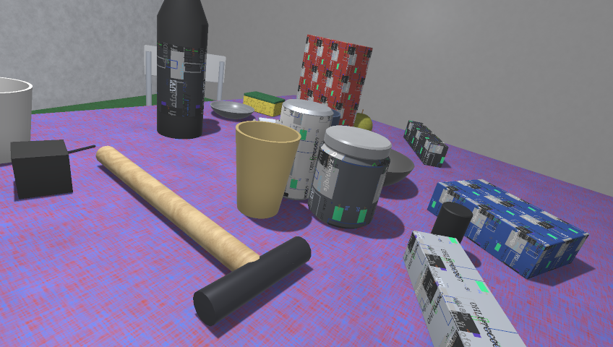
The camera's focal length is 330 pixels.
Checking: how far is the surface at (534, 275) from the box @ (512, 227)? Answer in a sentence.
I get 59mm.
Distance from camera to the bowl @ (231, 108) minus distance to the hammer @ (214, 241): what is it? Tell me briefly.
Approximately 477mm.
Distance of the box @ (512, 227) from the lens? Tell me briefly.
About 375mm.
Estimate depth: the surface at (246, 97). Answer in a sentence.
The camera is 810mm from the surface at (246, 97).
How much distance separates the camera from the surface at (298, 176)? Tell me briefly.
415mm or so.
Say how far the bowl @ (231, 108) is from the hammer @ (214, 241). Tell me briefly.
Somewhere around 531mm.
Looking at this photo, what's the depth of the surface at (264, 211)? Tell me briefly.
Close to 374mm.
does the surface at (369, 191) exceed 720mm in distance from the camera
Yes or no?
No
